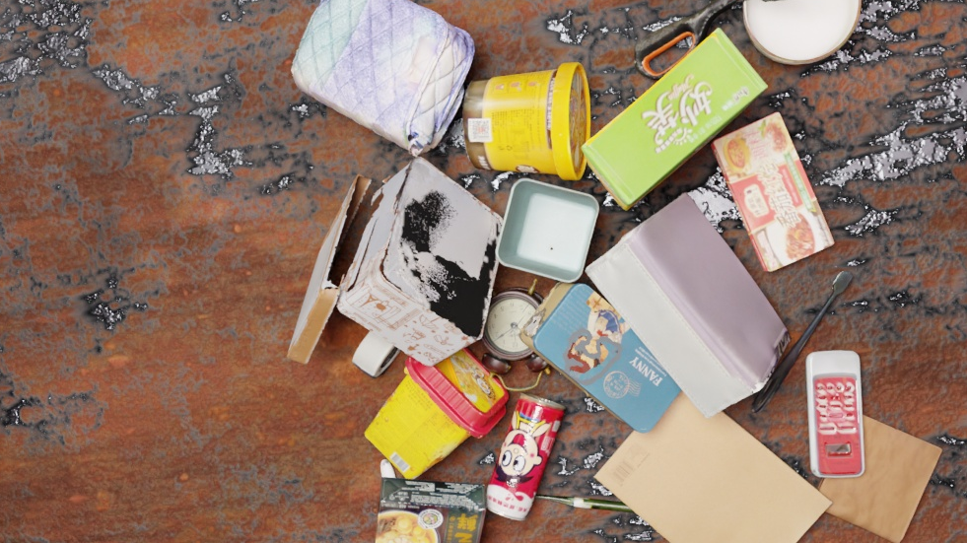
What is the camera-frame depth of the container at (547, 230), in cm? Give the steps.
Opposite edges: (559, 186), (536, 275)
True span across the line of sight ≈ 9.6 cm
Span in pixels = √((559 − 536)² + (275 − 186)²) = 92 px
Focal length ≈ 900 px
Depth = focal length × true span ÷ span in pixels = 900 × 9.6 ÷ 92 = 93.9 cm
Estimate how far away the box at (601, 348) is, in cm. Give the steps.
Opposite edges: (543, 302), (668, 408)
True span across the line of sight ≈ 17.3 cm
Span in pixels = √((668 − 543)² + (408 − 302)²) = 164 px
Depth = focal length × true span ÷ span in pixels = 900 × 17.3 ÷ 164 = 94.9 cm
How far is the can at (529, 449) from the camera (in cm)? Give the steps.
Opposite edges: (543, 398), (502, 516)
True span across the line of sight ≈ 13.9 cm
Span in pixels = √((543 − 502)² + (516 − 398)²) = 125 px
Depth = focal length × true span ÷ span in pixels = 900 × 13.9 ÷ 125 = 100.1 cm
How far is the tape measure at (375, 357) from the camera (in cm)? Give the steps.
Opposite edges: (385, 340), (364, 372)
True span across the line of sight ≈ 4.3 cm
Span in pixels = √((385 − 364)² + (372 − 340)²) = 38 px
Depth = focal length × true span ÷ span in pixels = 900 × 4.3 ÷ 38 = 101.8 cm
